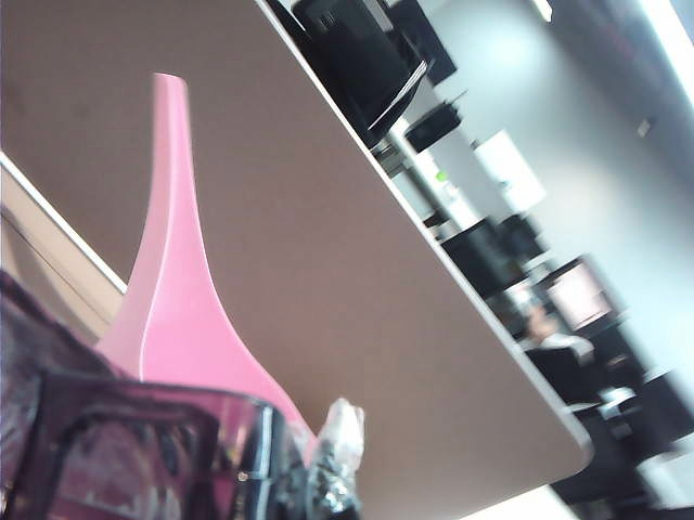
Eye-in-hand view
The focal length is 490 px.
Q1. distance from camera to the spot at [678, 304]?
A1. 473.7cm

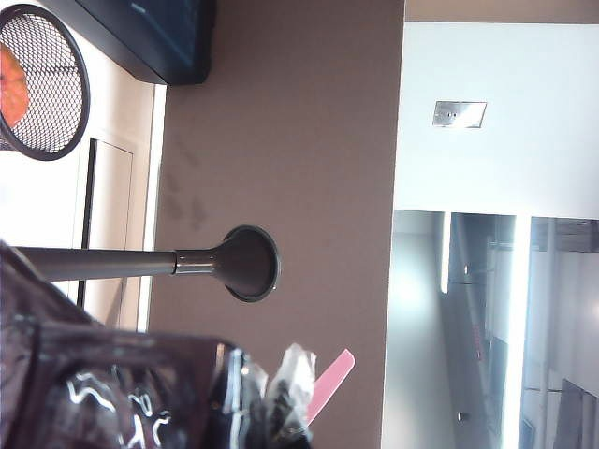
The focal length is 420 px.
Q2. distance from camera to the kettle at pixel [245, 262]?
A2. 29.5cm

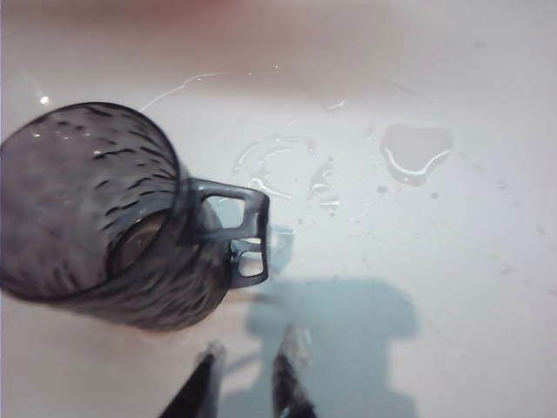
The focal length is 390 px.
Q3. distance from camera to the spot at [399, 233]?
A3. 22.0cm

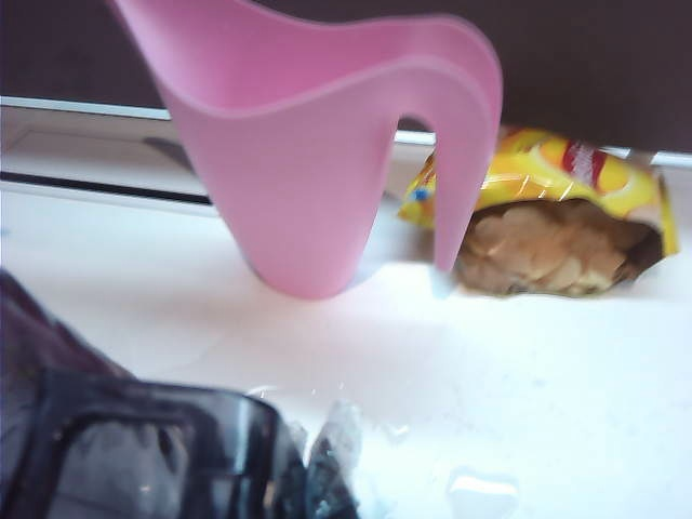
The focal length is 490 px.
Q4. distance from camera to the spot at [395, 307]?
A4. 39.4cm

